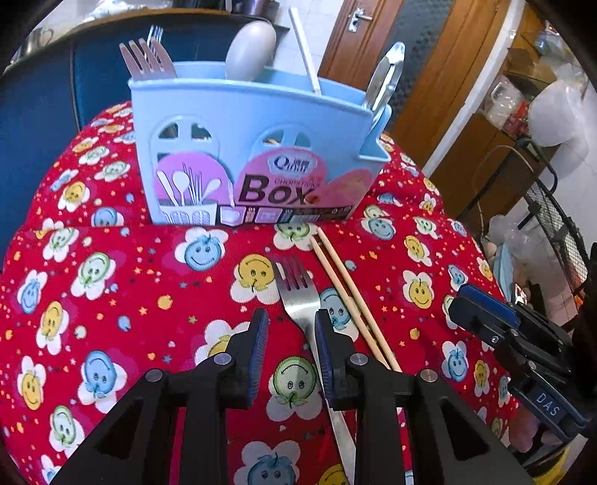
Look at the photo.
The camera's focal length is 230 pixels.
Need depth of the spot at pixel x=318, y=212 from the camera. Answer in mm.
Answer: about 191 millimetres
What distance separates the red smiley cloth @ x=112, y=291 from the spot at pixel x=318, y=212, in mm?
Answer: about 169 millimetres
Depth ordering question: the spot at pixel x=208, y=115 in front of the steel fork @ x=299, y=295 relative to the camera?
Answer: yes
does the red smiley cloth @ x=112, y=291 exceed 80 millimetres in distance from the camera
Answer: yes
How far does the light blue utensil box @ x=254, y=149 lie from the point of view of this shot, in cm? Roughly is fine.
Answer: about 12 centimetres
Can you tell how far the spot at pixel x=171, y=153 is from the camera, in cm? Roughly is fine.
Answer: about 11 centimetres
